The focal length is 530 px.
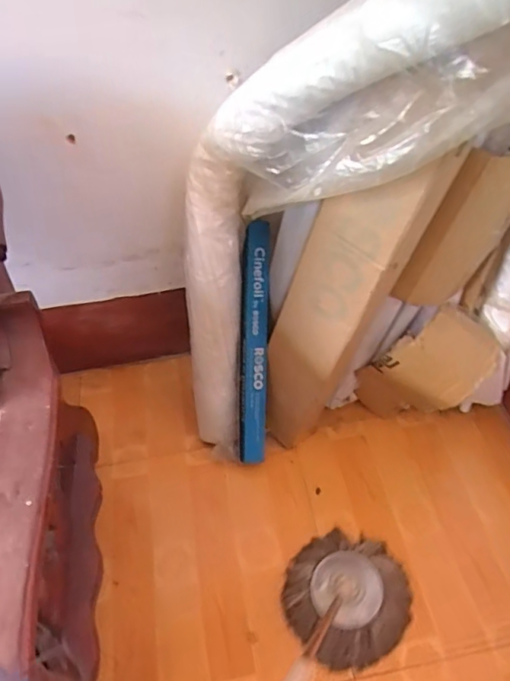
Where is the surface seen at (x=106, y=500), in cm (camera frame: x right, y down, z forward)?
(-38.8, 41.8, 138.0)

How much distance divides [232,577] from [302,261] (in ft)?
2.485

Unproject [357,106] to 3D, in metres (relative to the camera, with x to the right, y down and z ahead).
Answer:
(0.175, -0.399, 0.903)

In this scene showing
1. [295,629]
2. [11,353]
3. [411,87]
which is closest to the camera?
[411,87]

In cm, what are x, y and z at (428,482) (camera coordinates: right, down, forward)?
(43.7, 35.7, 133.0)

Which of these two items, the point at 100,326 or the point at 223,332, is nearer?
the point at 223,332

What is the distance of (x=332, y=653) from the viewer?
1.114 m

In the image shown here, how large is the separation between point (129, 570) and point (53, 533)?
1.155 ft

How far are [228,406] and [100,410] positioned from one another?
0.421 metres

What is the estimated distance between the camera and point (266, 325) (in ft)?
4.373

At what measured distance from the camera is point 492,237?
3.590 feet

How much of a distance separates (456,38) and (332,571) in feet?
3.477

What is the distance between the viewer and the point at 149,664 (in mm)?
1122

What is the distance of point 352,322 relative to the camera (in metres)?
1.132

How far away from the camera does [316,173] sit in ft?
3.198

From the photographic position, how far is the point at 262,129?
0.994m

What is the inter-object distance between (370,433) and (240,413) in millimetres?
351

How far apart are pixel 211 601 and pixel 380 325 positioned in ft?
2.500

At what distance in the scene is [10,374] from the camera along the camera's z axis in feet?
3.163

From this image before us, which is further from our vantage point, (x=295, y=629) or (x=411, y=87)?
(x=295, y=629)

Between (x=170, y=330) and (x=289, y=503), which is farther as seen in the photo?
(x=170, y=330)

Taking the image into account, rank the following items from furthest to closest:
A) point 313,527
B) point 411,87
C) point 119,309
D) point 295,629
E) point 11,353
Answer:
point 119,309, point 313,527, point 295,629, point 11,353, point 411,87

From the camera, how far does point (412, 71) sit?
828 mm
